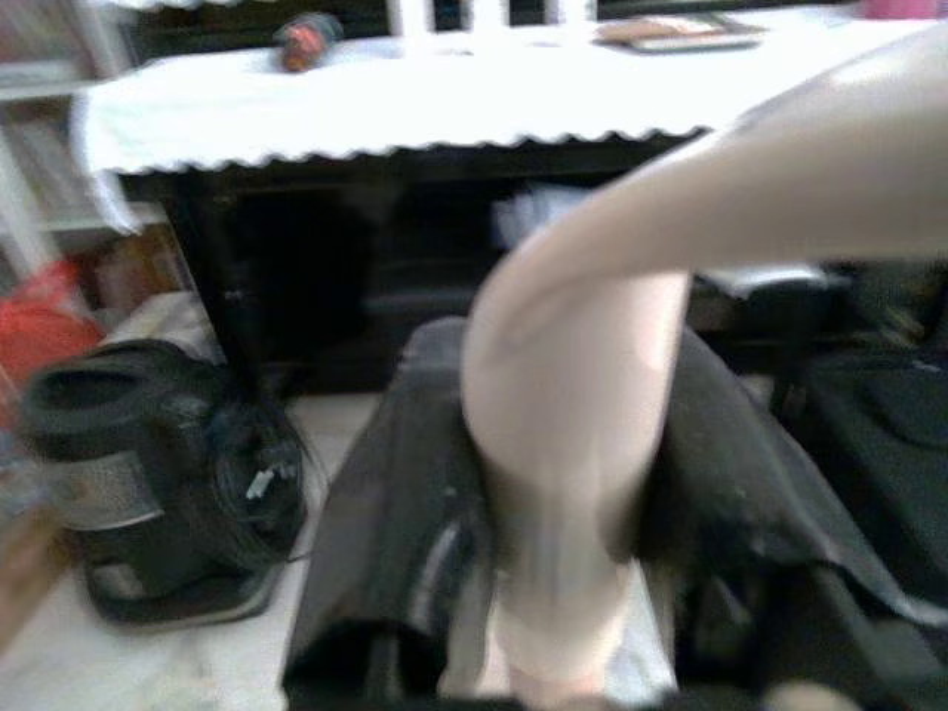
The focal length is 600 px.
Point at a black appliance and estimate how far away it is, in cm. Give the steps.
Location: (172, 470)
Edges: (120, 343), (235, 618)
Size in the image = sqrt((235 - 120)^2 + (618 - 343)^2) = 298 px
Physical size ≈ 43.2 cm
Depth = focal length * physical size / size in the image = 600 * 43.2 / 298 = 87.0 cm
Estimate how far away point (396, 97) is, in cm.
76.7
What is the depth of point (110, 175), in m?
0.809
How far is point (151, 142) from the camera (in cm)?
78.9
